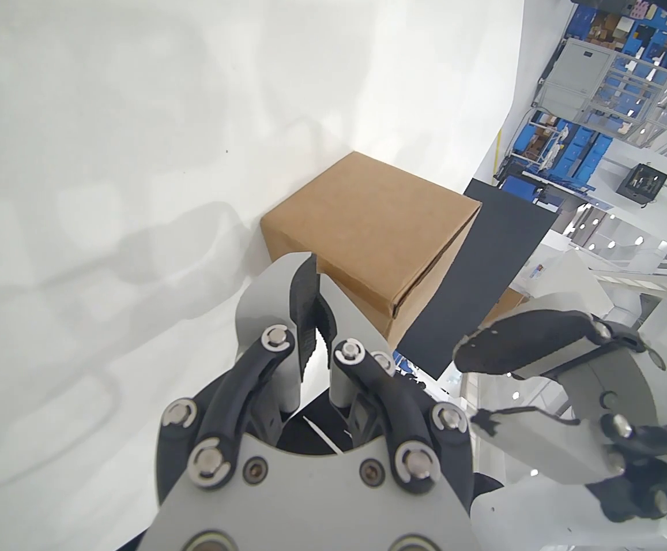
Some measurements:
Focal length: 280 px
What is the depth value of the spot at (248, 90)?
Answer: The spot at (248, 90) sits about 4.0 inches away.
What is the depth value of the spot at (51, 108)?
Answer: The spot at (51, 108) sits about 2.4 inches away.
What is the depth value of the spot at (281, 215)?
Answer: The spot at (281, 215) sits about 5.9 inches away.
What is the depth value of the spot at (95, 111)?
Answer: The spot at (95, 111) sits about 2.7 inches away.
